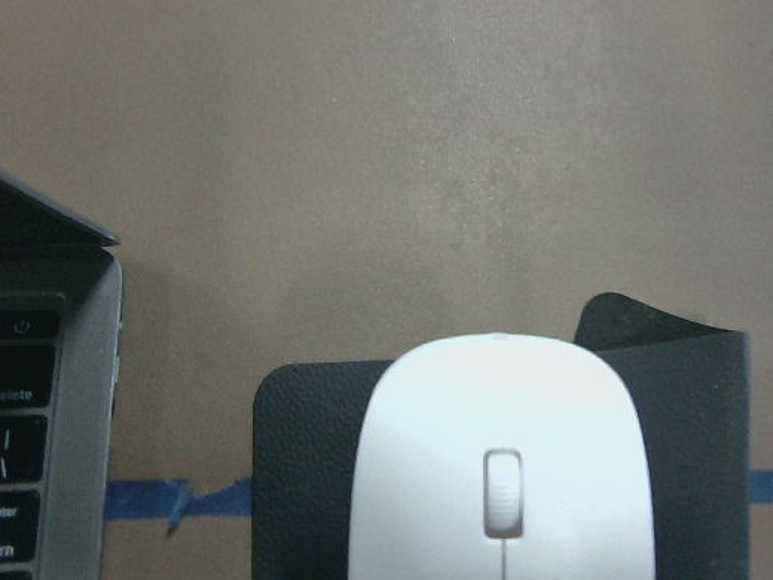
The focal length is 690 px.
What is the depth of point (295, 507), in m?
0.190
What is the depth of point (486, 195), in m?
0.231
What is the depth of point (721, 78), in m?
0.263
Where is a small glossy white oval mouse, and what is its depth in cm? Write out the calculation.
Location: (501, 504)
Opposite edges: (356, 475), (647, 475)
Apparent size = 647 - 356 = 291 px
Actual size ≈ 5.4 cm
Distance from the camera = focal length · actual size / apparent size = 690 · 5.4 / 291 = 12.8 cm
